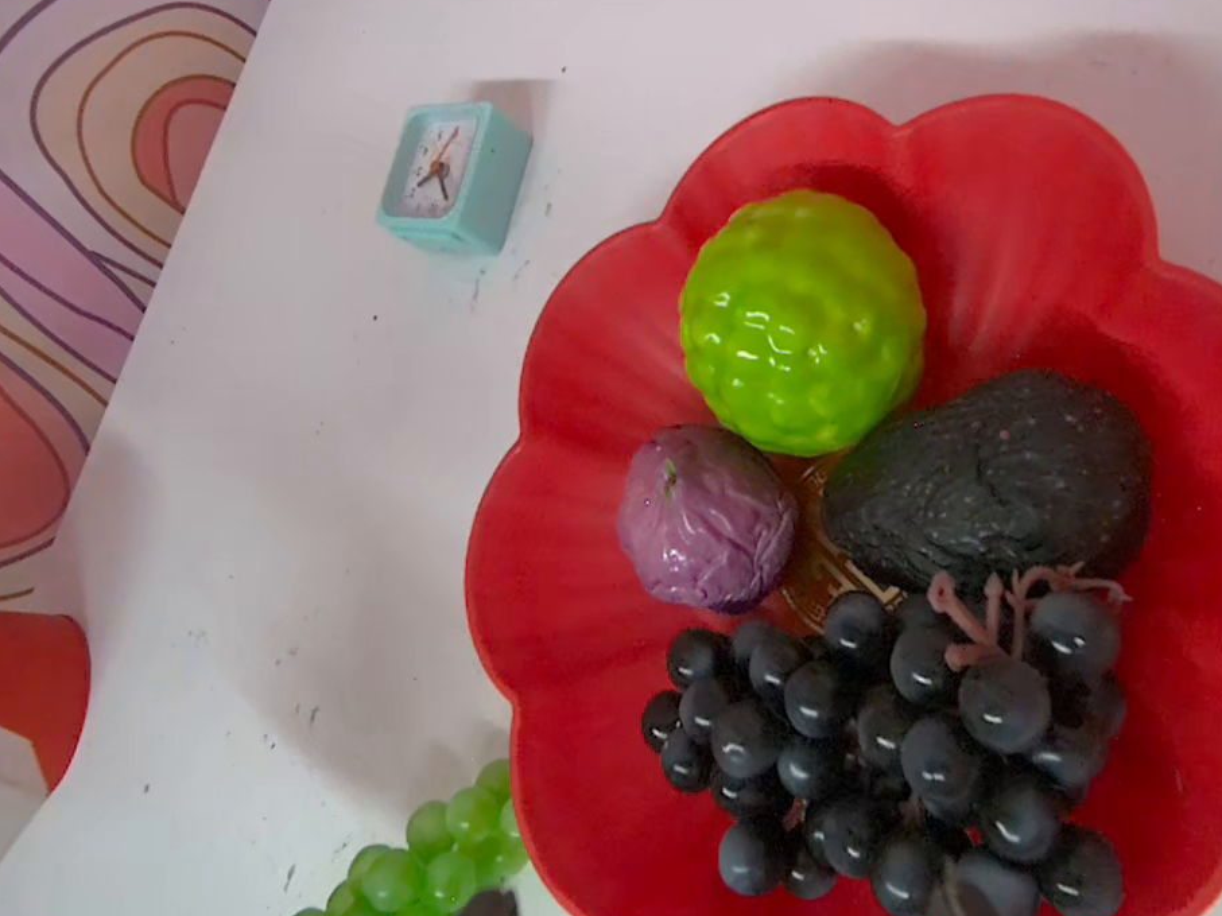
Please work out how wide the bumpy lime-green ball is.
~7.2 centimeters
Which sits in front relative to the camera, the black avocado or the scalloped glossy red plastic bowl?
the black avocado
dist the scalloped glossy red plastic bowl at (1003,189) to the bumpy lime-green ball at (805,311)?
~7.1 centimeters
